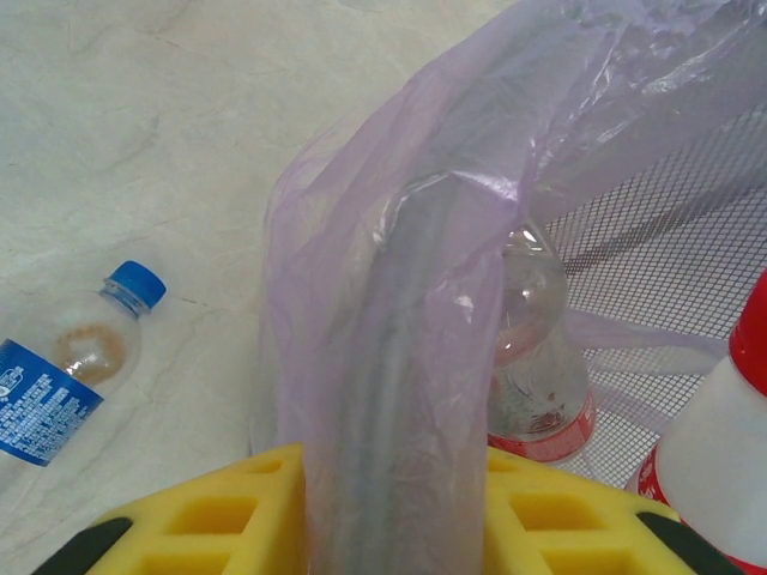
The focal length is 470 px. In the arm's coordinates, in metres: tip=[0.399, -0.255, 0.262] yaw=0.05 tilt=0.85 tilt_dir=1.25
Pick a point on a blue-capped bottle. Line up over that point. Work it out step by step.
Blue-capped bottle: at (73, 352)
Where the gripper would land: (237, 453)
Offset right in the image ≈ -0.101 m
Offset up in the image ≈ 0.059 m
Image right, in the arm's axes = (cos(yaw), sin(yaw)) = (cos(0.05), sin(0.05)) = (0.999, 0.050)
Image up, in the arm's axes = (-sin(yaw), cos(yaw)) = (-0.050, 0.999)
Move = offset right * image right + offset up * image up = -0.101 * (0.999, 0.050) + 0.059 * (-0.050, 0.999) = (-0.104, 0.054) m
Target = tip + move = (0.399, -0.255) + (-0.104, 0.054) = (0.295, -0.201) m
Length of the move = sqrt((-0.104)^2 + 0.054^2) = 0.117 m
Lined up before moving (within 0.02 m)? 0.117 >= 0.02, so no
